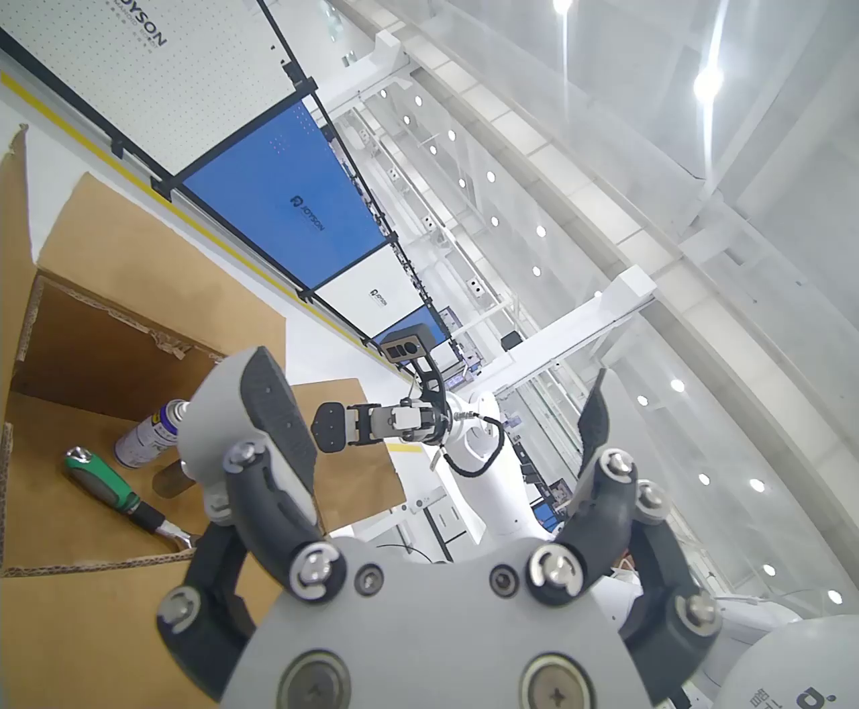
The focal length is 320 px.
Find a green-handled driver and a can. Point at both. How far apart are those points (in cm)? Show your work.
Green-handled driver: pixel (88, 468), depth ≈ 30.2 cm
Can: pixel (156, 434), depth ≈ 34.6 cm
Gap across the image ≈ 4.8 cm
Depth gap = 34.6 - 30.2 = 4.4 cm
Straight-line distance = sqrt(gap across the image^2 + depth gap^2) = sqrt(4.8^2 + 4.4^2) = 6.5 cm
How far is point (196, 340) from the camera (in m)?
0.357
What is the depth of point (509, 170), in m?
6.660
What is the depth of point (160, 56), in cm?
146.7
